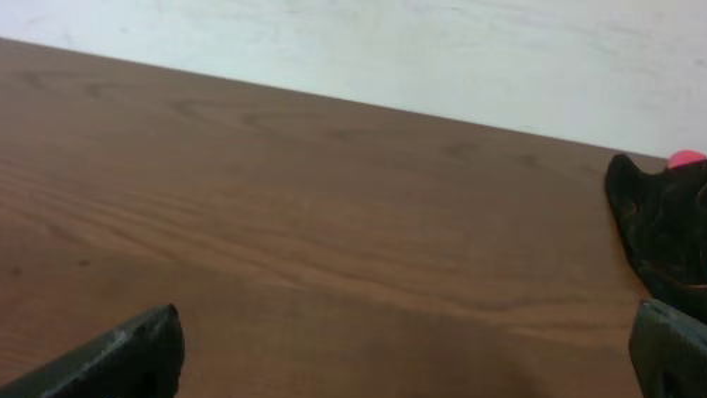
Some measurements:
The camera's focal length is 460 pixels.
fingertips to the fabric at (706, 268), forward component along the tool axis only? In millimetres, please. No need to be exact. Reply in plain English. Moving straight along its axis, the tool tip reaches the level of the fabric at (706, 268) after 254 mm.
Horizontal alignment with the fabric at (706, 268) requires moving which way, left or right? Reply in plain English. From the hand's current position, the fabric at (706, 268) is to the right.
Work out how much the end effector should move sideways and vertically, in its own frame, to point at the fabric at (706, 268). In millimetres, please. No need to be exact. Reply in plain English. The in-plane displacement from the gripper axis to the fabric at (706, 268) amounts to 262 mm to the right and 168 mm down.
